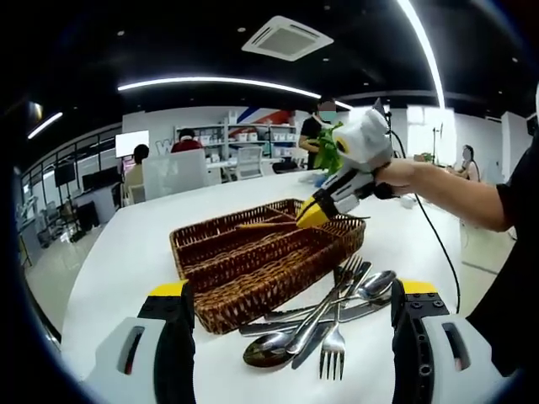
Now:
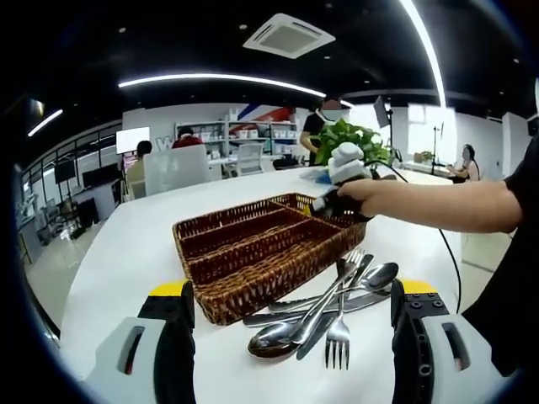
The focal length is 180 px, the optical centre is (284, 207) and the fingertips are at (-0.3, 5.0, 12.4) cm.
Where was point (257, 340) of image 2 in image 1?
[253, 350]
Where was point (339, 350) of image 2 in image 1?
[334, 360]
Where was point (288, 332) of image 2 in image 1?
[283, 341]
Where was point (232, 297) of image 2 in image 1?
[227, 308]
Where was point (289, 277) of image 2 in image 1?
[285, 286]
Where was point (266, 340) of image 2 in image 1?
[261, 350]
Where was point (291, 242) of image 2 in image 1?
[288, 250]
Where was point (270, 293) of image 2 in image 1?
[266, 302]
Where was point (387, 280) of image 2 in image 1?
[385, 289]
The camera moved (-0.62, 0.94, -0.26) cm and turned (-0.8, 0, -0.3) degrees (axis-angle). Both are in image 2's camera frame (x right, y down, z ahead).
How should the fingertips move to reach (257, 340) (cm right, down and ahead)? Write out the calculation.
In image 1: (253, 350)
Lens distortion: too large to triangulate
Depth by eye ≈ 13.8 cm
Right of the camera ≈ -2.6 cm
Down from the camera ≈ 13.0 cm
Offset = (right, down, depth) - fingertips = (-2.6, 13.0, 13.8) - (-0.3, 5.0, 12.4) = (-2.3, 8.0, 1.4) cm
If I closed now, would that point be between the fingertips? no
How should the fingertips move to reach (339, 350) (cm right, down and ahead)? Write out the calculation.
In image 1: (334, 360)
Lens distortion: too large to triangulate
Depth by eye ≈ 13.6 cm
Right of the camera ≈ 5.7 cm
Down from the camera ≈ 14.9 cm
Offset = (right, down, depth) - fingertips = (5.7, 14.9, 13.6) - (-0.3, 5.0, 12.4) = (6.0, 9.9, 1.2) cm
If I closed now, would that point be between the fingertips? no
